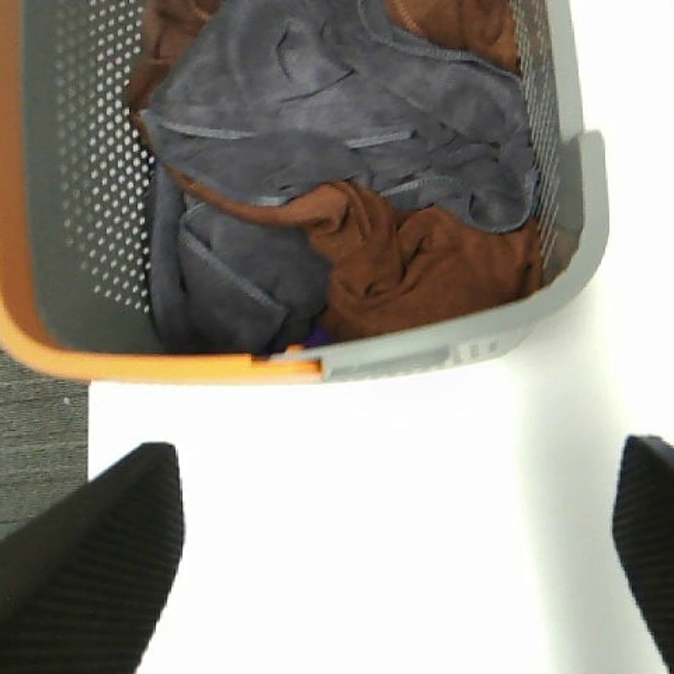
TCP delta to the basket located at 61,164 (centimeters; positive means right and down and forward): [-16.9, -1.3, 26.2]
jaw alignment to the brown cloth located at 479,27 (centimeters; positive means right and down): [5.7, -8.1]
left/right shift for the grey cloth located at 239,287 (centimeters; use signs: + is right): -9.0
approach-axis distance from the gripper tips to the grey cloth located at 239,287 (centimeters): 29.0
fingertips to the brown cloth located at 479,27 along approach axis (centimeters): 37.3
